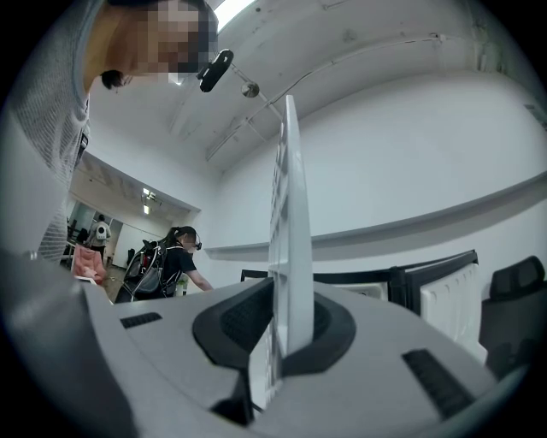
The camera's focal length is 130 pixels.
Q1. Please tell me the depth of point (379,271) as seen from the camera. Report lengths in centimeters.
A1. Looks like 18.2 centimeters.

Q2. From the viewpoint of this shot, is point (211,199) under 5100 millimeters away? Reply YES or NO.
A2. YES

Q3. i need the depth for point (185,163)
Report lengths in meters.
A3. Around 2.059 meters.

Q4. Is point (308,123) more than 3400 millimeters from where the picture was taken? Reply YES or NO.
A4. NO

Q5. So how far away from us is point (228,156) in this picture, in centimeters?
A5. That's 233.7 centimeters.

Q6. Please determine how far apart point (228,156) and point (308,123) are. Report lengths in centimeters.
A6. Around 165.7 centimeters.

